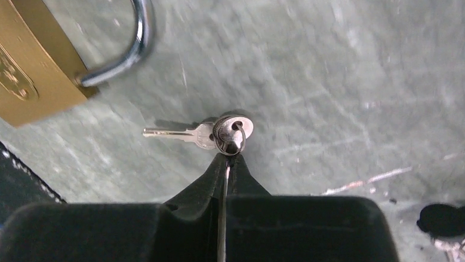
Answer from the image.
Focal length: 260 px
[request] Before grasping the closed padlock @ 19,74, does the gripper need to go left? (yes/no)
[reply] Yes
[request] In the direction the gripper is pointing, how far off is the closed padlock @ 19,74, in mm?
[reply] About 12 mm
